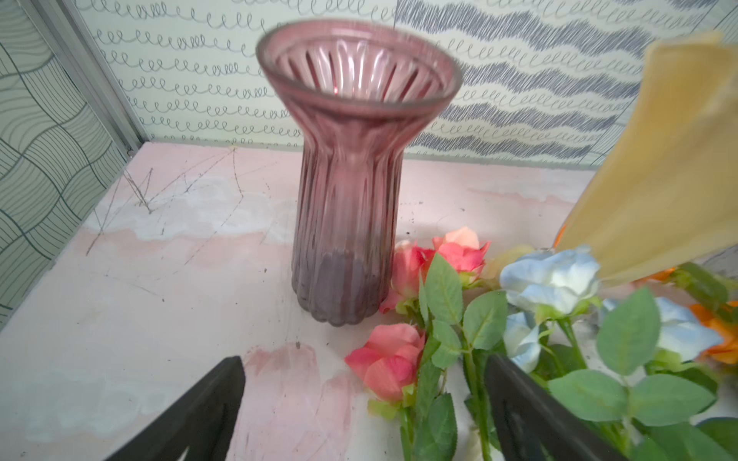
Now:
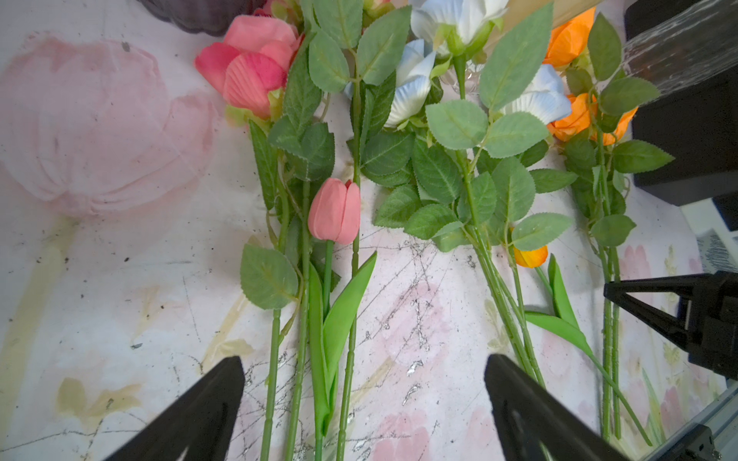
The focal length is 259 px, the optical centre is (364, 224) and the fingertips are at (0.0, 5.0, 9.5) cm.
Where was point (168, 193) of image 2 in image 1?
out of view
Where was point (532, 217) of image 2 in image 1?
out of view
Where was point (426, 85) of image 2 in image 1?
[537, 348]
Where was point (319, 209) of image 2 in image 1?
out of view
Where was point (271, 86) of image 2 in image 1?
[403, 378]
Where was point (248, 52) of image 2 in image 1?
[387, 356]
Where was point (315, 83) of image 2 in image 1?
[436, 364]
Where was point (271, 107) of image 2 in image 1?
[405, 398]
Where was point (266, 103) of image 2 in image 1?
[399, 392]
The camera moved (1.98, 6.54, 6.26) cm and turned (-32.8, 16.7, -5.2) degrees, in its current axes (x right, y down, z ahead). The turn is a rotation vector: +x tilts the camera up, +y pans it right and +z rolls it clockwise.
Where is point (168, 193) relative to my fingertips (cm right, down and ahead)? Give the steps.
Match in image 1: out of view, so can't triangulate
Depth ≈ 17.0 cm
Right of the camera = (x − centre x) × depth / focal length = (168 − 364) × 17.0 / 259 = -12.9 cm
Down from the camera = (y − centre y) × depth / focal length = (193 − 224) × 17.0 / 259 = -2.0 cm
Offset = (right, down, depth) − fingertips = (-12.9, -2.0, 17.0) − (0.0, 5.0, 9.5) = (-12.9, -7.0, 7.5) cm
Between the fingers? no
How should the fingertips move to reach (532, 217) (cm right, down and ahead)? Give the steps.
Match in image 1: out of view, so can't triangulate
Depth ≈ 25.5 cm
Right of the camera = (x − centre x) × depth / focal length = (532 − 364) × 25.5 / 259 = 16.5 cm
Down from the camera = (y − centre y) × depth / focal length = (217 − 224) × 25.5 / 259 = -0.7 cm
Offset = (right, down, depth) − fingertips = (16.5, -0.7, 25.5) − (0.0, 5.0, 9.5) = (16.5, -5.7, 16.0) cm
Between the fingers? no
